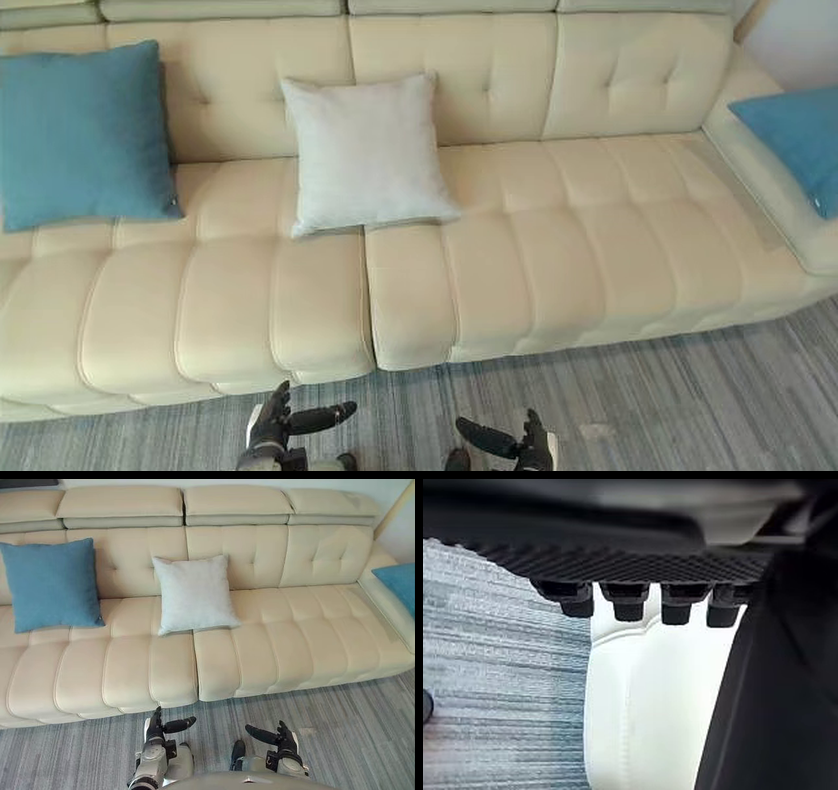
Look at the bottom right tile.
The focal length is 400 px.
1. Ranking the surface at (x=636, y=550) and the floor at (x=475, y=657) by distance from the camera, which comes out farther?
My answer is the floor at (x=475, y=657).
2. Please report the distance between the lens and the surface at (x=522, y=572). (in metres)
I'd say 0.09 metres.
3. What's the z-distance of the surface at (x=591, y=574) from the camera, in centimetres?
Its depth is about 8 centimetres.
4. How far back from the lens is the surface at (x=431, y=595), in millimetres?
Approximately 626 millimetres.
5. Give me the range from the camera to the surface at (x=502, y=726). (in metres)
I'd say 0.65 metres.
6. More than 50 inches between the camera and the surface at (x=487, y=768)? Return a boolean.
False
